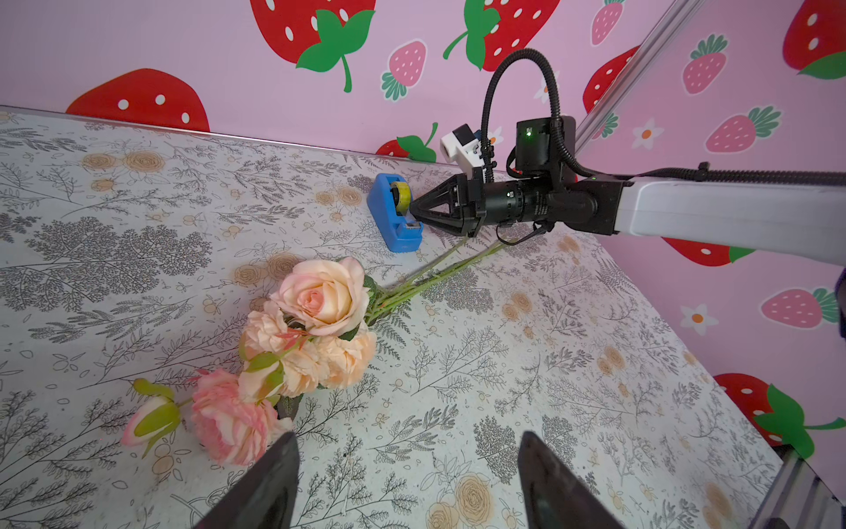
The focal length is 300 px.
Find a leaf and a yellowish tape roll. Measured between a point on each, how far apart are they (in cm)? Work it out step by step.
Leaf: pixel (318, 59), depth: about 42.8 cm
Yellowish tape roll: pixel (401, 186), depth: about 43.6 cm
Difference across the image: about 20.7 cm
Depth difference = 43.6 - 42.8 = 0.8 cm
Total distance = sqrt(difference across the image^2 + depth difference^2) = sqrt(20.7^2 + 0.8^2) = 20.7 cm
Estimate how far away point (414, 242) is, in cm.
43.5
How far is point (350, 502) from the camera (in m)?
0.249
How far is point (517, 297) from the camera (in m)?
0.474
